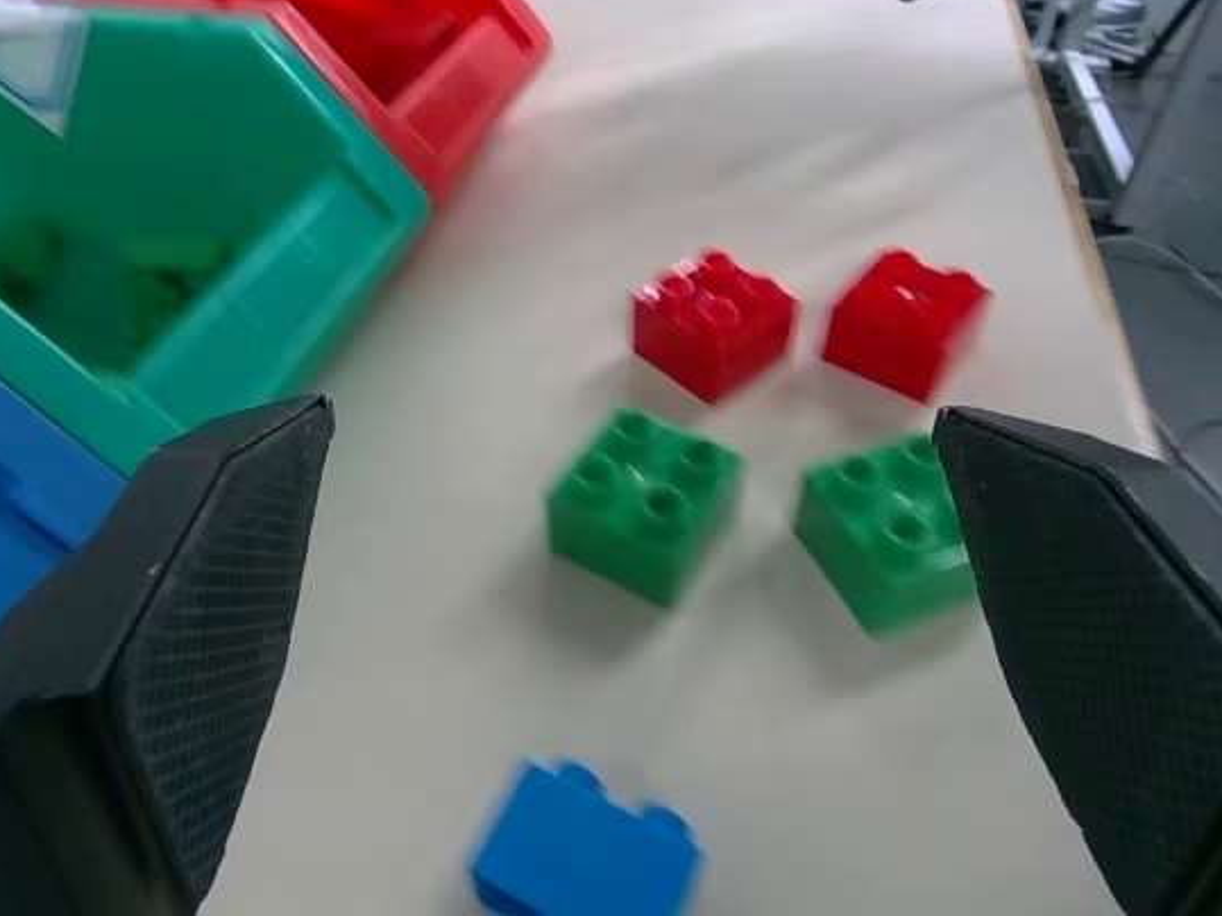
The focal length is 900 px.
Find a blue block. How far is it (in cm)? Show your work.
Position in the image: (583, 849)
Edge pixels: (484, 838), (694, 838)
Size in pixels = 694 - 484 = 210 px
Actual size ≈ 3.3 cm
Distance = focal length · actual size / size in pixels = 900 · 3.3 / 210 = 14.1 cm
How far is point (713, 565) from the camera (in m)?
0.195
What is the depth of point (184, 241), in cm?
25.6
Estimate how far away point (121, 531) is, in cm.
6.7
